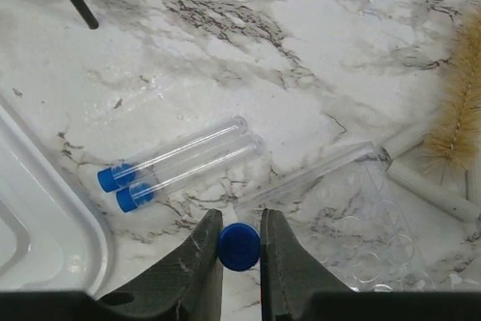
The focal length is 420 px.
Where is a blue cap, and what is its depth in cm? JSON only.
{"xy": [238, 239], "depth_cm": 12.2}
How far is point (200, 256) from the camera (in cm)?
9.8
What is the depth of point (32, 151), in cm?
21.9
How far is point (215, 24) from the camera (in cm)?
23.3
